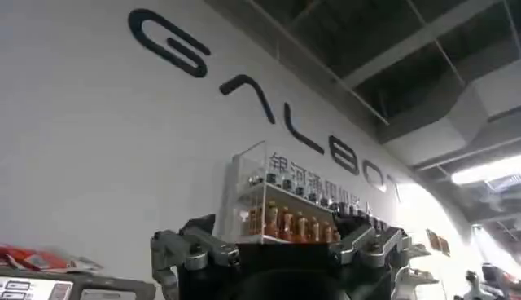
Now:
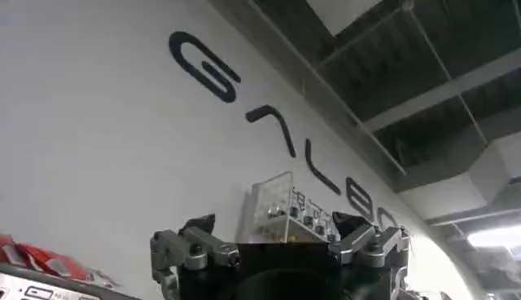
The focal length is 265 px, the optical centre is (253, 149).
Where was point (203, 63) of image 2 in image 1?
[169, 39]
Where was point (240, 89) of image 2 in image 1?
[210, 62]
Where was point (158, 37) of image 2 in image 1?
[116, 17]
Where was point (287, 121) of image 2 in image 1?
[264, 88]
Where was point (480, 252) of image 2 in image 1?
[464, 188]
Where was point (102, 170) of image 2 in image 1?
[76, 163]
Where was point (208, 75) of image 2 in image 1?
[175, 52]
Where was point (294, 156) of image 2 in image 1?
[273, 122]
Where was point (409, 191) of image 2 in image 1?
[394, 141]
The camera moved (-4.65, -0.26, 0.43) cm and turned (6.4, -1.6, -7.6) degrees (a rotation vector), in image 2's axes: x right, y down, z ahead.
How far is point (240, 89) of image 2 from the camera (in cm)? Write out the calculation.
Same point in image 1: (210, 62)
Lens distortion: small
With the camera's turn undone = (210, 62) rotated by (-6.4, 1.6, 7.6) degrees = (228, 90)
Disparity in x = 228 - 240 = -12 px
Pixels from centre = 228 - 253 = -25 px
Depth = (focal length × move right - pixels from centre × move ahead) / disparity = (265 × (-4.65) - (-25) × 0.43) / (-12) = (-1232.25 - (-10.75)) / (-12) = -1221.5 / (-12) = 101.8 cm
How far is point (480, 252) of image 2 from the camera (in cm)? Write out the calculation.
Same point in image 1: (464, 188)
Lens distortion: small
With the camera's turn undone = (464, 188) rotated by (-6.4, 1.6, 7.6) degrees = (473, 250)
Disparity in x = 473 - 480 = -7 px, too small to triangulate
Depth by eye ≈ 183.8 cm
